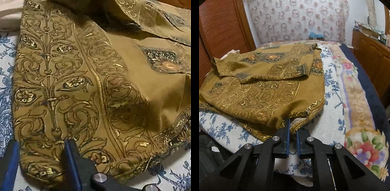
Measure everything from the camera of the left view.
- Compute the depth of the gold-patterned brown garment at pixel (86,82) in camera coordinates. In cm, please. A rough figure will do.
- 15 centimetres
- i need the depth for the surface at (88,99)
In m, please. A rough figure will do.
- 0.14 metres
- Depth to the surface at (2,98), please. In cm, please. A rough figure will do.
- 14 centimetres
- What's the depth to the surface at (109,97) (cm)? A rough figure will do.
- 14 centimetres
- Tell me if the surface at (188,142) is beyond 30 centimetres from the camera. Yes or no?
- no
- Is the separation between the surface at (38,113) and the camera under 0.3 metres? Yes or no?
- yes
